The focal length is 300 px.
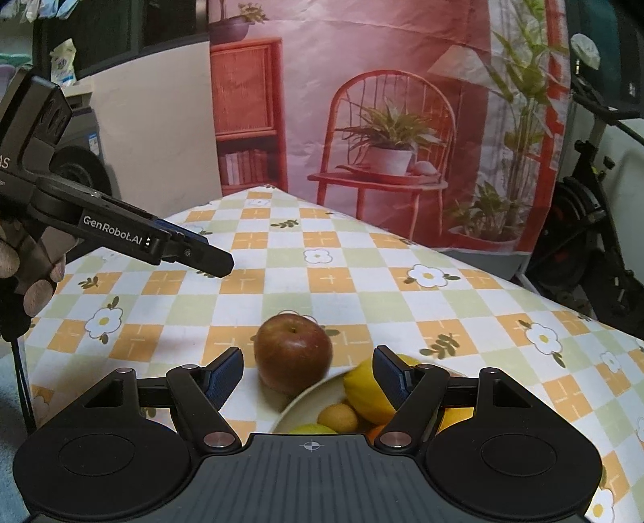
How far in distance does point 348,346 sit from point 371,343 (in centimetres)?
2.3

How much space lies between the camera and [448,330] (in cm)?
30.0

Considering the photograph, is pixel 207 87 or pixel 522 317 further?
pixel 207 87

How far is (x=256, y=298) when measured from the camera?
0.347 m

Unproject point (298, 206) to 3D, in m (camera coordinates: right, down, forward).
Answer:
(-0.021, -0.151, 0.590)

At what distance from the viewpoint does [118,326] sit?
0.985 ft

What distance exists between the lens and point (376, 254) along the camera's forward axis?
1.419ft

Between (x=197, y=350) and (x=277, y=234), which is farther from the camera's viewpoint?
(x=277, y=234)

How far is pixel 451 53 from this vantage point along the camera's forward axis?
63.0 cm

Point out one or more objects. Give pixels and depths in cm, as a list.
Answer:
- pale bowl (306,396): 21.0 cm
- lemon (368,392): 19.0 cm
- reddish-brown apple (294,354): 21.2 cm

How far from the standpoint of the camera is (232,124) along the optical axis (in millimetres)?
773

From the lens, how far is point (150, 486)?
0.039 m

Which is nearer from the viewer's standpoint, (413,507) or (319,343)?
(413,507)

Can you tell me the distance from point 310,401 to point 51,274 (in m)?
0.209

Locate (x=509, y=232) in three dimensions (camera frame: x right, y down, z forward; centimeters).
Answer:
(79.0, -19.3, 98.0)

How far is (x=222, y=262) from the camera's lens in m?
0.191

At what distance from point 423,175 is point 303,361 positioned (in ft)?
2.831

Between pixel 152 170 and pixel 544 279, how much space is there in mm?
1795
